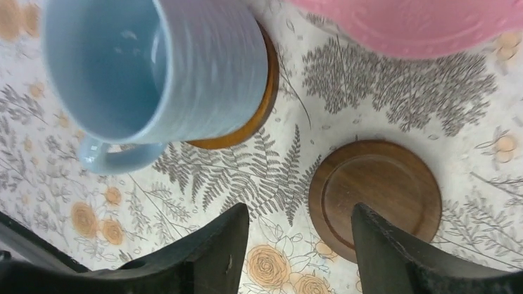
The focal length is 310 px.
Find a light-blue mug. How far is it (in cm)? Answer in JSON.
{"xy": [156, 62], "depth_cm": 21.3}
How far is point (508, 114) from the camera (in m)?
0.18
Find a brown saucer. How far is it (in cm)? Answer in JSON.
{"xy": [372, 172], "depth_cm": 20.6}
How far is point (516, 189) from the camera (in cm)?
18.3
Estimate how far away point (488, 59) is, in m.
0.18
